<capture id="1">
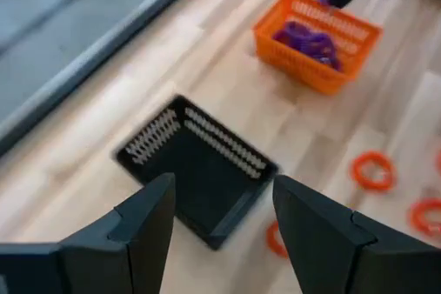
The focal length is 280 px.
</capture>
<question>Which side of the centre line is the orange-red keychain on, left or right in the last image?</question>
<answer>right</answer>
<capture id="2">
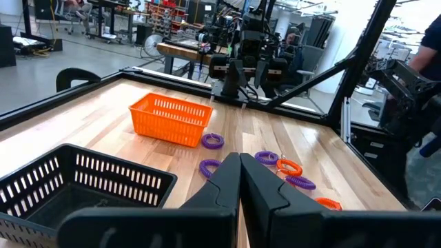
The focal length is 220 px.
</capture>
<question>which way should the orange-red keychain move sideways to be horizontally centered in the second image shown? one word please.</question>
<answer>left</answer>
